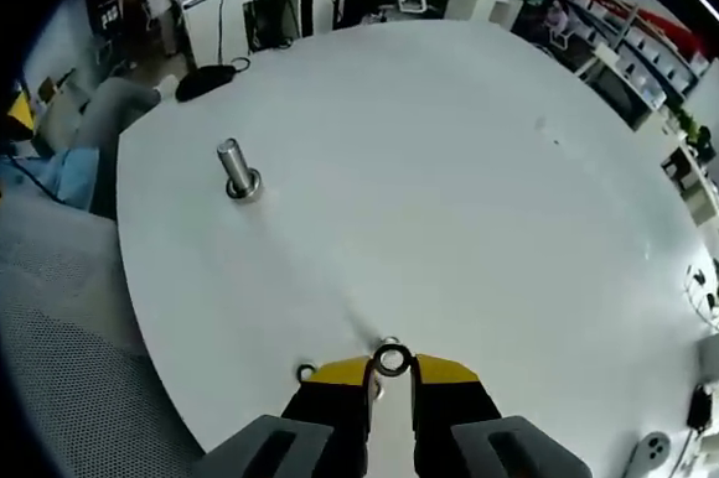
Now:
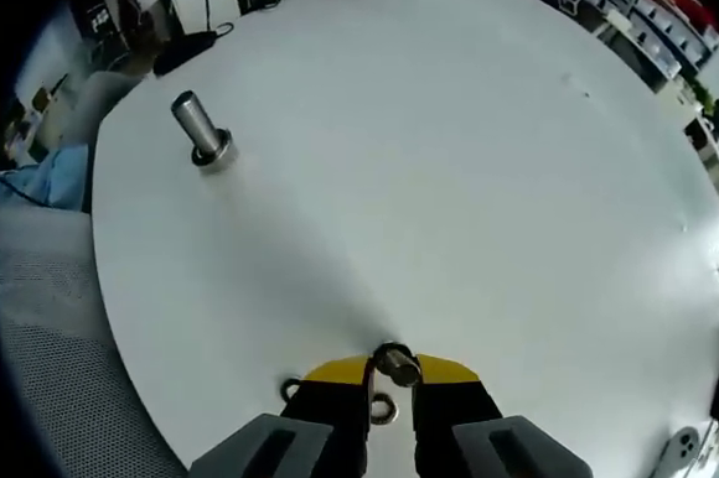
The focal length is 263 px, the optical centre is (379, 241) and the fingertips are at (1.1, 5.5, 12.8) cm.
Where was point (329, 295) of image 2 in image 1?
[337, 303]
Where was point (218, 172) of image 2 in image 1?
[248, 204]
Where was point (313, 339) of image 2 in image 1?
[323, 335]
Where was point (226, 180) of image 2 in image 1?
[254, 210]
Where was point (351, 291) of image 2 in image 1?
[357, 302]
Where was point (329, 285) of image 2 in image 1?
[337, 296]
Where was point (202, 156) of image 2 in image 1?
[236, 191]
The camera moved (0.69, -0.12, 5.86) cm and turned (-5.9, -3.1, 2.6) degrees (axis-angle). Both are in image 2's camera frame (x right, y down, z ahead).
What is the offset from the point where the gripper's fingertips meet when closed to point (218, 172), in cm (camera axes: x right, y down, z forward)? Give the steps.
Same point in image 1: (248, 204)
Lens distortion: too large to triangulate
Depth ≈ 16.5 cm
Right of the camera ≈ -12.0 cm
Down from the camera ≈ -5.2 cm
From the fingertips = (right, down, depth) - fingertips = (-12.0, -5.2, 16.5) - (1.1, 5.5, 12.8) = (-13.1, -10.7, 3.7) cm
Between the fingers? no
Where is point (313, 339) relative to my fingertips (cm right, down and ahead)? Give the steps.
Same point in image 1: (323, 335)
Lens distortion: small
Without the rotation = (323, 335) rotated by (5.9, 3.1, -2.6) degrees = (343, 307)
Shift in y = 307 - 339 = -32 px
Pixels from centre = 307 - 241 = 66 px
Depth = (focal length · move down - pixels from centre · move ahead) / shift = (263 · (-0.12) - 66 · 5.86) / (-32) = (-31.56 - 386.76) / (-32) = -418.32 / (-32) = 13.1 cm
Right of the camera ≈ -3.6 cm
Down from the camera ≈ 5.3 cm
From the fingertips = (right, down, depth) - fingertips = (-3.6, 5.3, 13.1) - (1.1, 5.5, 12.8) = (-4.7, -0.2, 0.3) cm
Between the fingers? maybe
